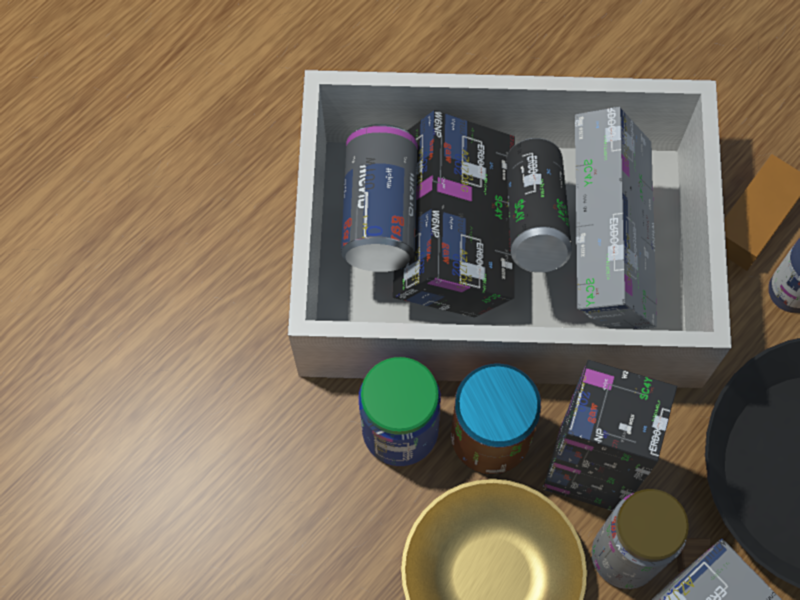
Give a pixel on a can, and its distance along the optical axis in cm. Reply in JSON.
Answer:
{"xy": [379, 198], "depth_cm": 119.1}

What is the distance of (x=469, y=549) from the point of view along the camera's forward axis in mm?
1206

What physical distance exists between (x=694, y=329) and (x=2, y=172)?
696 millimetres

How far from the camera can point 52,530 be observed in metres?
1.217

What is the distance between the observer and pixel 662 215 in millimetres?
1320

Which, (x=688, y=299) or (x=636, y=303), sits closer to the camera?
(x=636, y=303)

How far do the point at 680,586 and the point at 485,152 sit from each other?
1.505ft

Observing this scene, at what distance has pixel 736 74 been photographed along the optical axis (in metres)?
1.379

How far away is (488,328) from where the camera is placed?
1.156 m

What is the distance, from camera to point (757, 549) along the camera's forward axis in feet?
3.881

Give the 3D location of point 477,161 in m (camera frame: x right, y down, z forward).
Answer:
(0.073, -0.130, 1.256)

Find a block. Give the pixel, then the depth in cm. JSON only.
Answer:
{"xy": [760, 211], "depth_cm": 128.4}

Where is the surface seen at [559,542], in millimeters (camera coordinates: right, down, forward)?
(142, 215, 1191)

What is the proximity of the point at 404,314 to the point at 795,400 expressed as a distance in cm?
37.5

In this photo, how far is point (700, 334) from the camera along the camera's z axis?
45.41 inches

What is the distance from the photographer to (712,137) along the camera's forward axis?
1220mm

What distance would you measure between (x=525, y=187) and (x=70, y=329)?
0.455 metres
